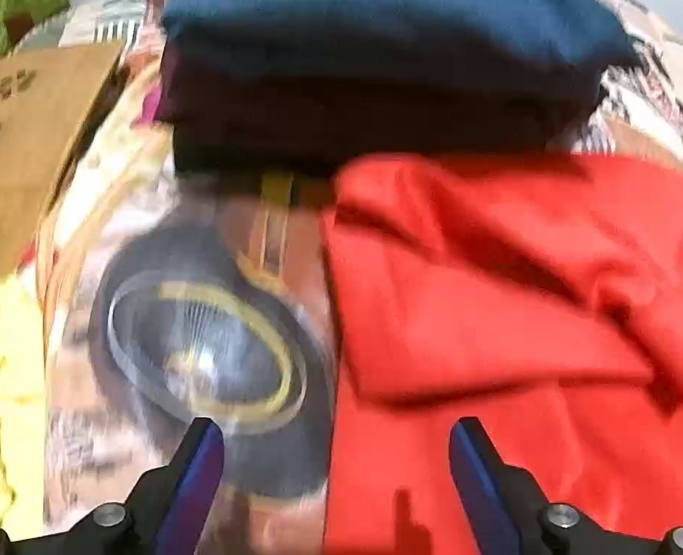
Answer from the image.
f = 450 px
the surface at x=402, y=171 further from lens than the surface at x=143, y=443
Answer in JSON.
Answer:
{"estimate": true}
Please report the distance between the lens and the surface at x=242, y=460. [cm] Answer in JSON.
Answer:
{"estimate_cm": 19.2}
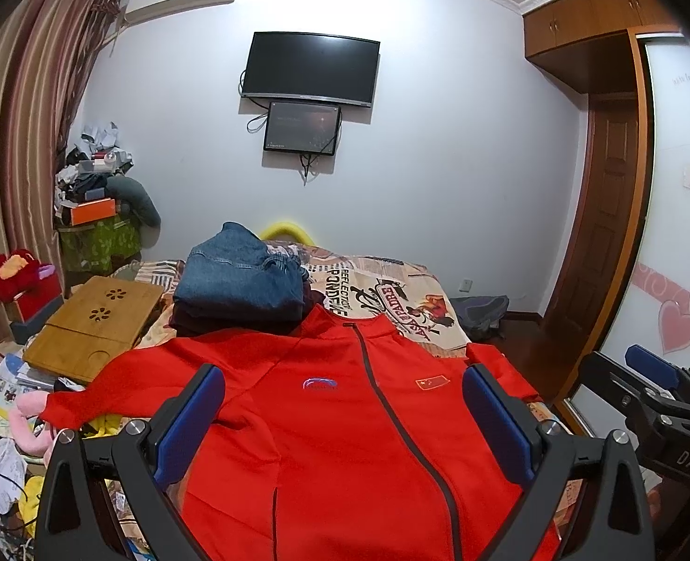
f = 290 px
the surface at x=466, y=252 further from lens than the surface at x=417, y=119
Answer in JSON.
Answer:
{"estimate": true}
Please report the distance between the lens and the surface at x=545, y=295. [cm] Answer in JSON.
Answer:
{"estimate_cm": 199.4}
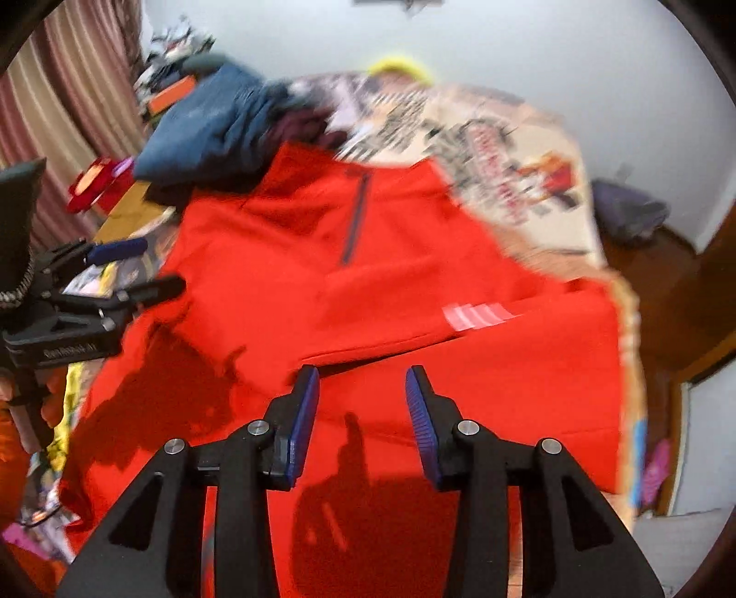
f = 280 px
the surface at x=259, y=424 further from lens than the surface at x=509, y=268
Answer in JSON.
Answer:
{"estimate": false}
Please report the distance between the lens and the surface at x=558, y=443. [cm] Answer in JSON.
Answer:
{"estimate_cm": 6.1}
